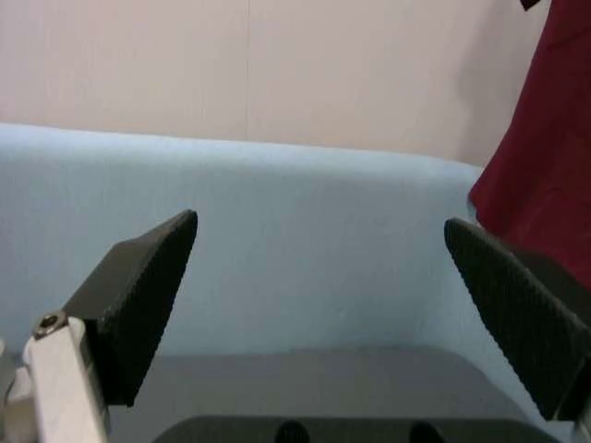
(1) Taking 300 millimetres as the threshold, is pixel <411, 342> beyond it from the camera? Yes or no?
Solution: yes
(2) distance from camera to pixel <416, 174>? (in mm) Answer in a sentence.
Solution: Pixel <416, 174> sits 383 millimetres from the camera.
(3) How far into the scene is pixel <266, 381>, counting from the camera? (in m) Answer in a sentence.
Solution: In camera coordinates, pixel <266, 381> has a depth of 0.388 metres.
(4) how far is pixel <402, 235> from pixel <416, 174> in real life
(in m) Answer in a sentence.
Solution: Measured point to point, pixel <416, 174> and pixel <402, 235> are 0.061 metres apart.
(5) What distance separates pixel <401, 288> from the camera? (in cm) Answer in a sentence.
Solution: From where the picture was taken, pixel <401, 288> is about 40.5 centimetres away.
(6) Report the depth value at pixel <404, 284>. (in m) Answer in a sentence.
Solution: The range from the camera to pixel <404, 284> is 0.404 metres.
